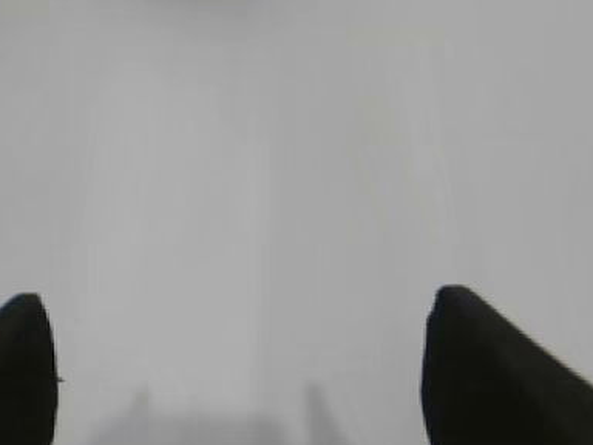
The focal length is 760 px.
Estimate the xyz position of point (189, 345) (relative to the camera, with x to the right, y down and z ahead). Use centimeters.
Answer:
(-4.3, 4.9, 30.4)

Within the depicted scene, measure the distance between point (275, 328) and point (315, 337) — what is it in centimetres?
1.7

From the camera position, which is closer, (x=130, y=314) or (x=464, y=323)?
(x=464, y=323)

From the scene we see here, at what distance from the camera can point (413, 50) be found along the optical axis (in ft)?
1.289

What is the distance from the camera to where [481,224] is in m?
0.338

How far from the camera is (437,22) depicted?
404mm

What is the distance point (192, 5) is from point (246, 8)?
1.19 inches

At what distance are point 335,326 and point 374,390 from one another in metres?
0.029

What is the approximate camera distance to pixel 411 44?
39.5 centimetres

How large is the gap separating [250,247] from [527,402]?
246 millimetres

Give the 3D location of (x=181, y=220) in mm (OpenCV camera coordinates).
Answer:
(-51, -1, 335)

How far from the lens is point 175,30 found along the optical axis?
40.1cm

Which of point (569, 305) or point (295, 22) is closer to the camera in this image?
point (569, 305)

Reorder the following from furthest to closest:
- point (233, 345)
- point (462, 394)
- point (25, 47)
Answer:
point (25, 47) > point (233, 345) > point (462, 394)

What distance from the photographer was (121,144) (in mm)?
357

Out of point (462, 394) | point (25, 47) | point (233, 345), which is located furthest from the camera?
point (25, 47)

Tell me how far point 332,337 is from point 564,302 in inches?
3.78

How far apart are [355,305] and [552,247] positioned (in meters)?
0.089

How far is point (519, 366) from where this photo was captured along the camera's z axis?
3.70 inches

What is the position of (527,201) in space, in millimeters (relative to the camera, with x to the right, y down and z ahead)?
(102, -10, 345)

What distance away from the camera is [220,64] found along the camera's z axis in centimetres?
38.7

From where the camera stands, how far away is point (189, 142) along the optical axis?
0.358 metres

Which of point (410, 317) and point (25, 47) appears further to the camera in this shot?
point (25, 47)
